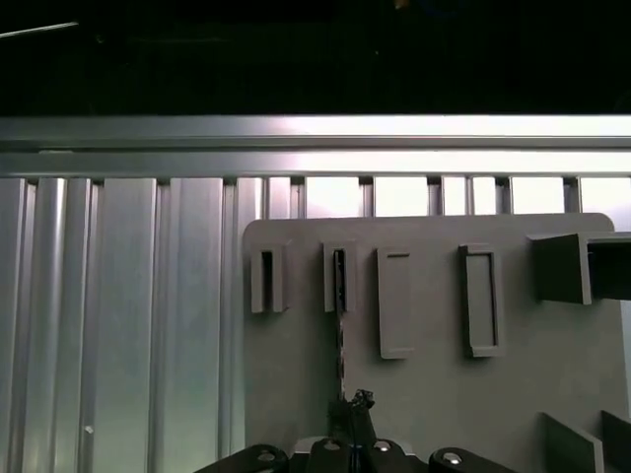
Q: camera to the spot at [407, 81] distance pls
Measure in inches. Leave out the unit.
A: 39.9
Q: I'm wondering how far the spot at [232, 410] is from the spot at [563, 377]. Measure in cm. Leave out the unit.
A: 18.3
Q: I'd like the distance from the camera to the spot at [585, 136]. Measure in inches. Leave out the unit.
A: 8.9
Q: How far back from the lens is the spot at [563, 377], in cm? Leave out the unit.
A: 21.1
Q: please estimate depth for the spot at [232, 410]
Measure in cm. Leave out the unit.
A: 21.8
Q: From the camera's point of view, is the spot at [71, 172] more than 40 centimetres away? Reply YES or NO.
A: NO
